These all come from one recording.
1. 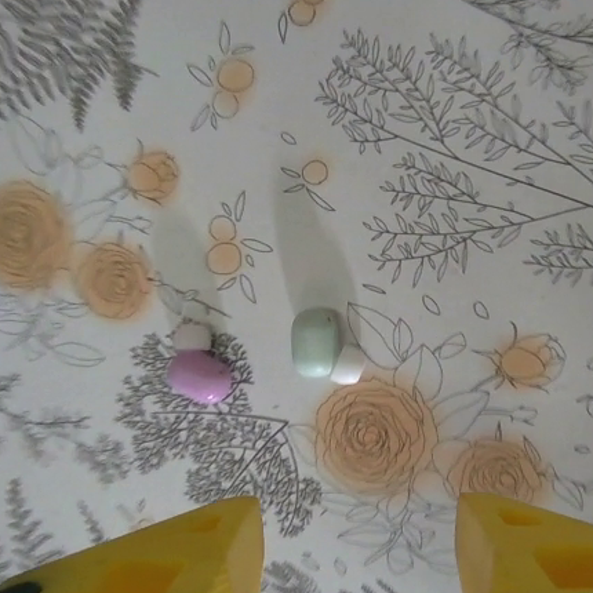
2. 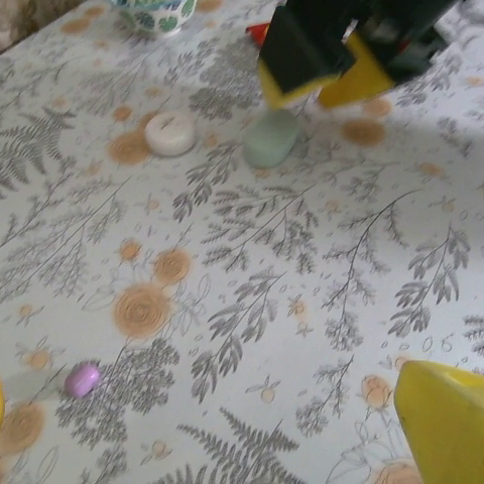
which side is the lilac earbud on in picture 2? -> left
